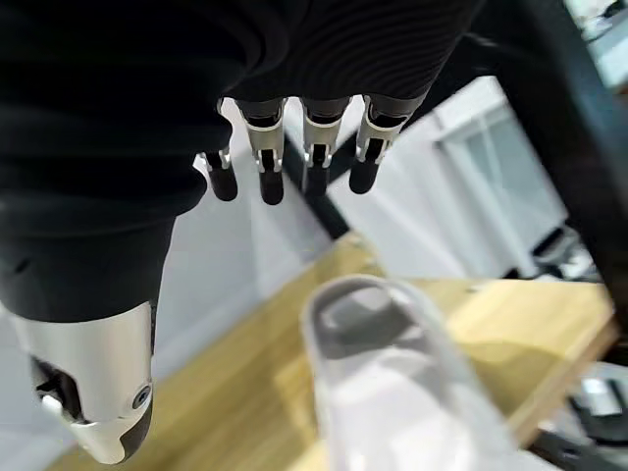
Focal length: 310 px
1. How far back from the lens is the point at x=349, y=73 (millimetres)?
The point at x=349, y=73 sits about 72 mm away.
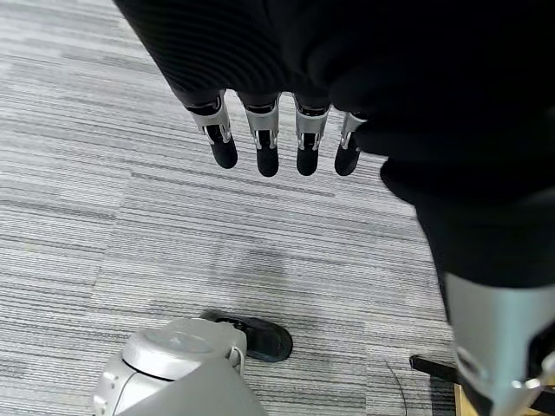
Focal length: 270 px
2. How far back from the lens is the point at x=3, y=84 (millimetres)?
The point at x=3, y=84 sits about 618 mm away.
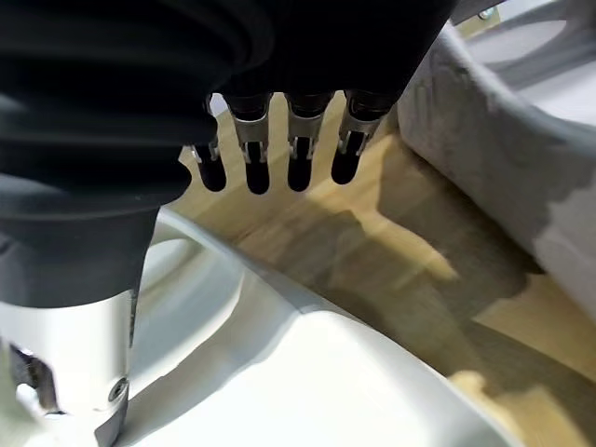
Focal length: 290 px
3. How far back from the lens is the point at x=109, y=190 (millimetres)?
The point at x=109, y=190 sits about 51 mm away.
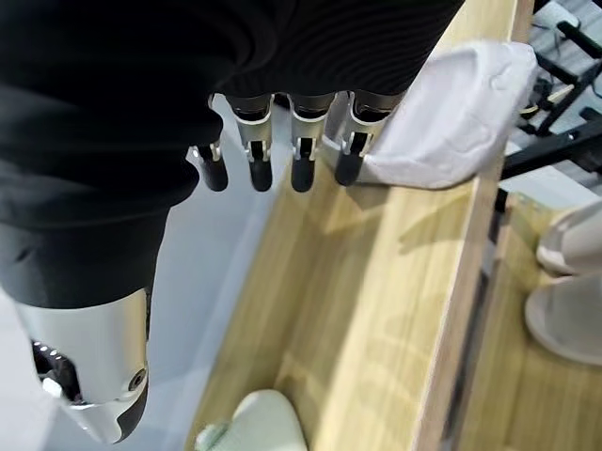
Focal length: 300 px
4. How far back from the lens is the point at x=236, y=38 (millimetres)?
The point at x=236, y=38 sits about 50 mm away.
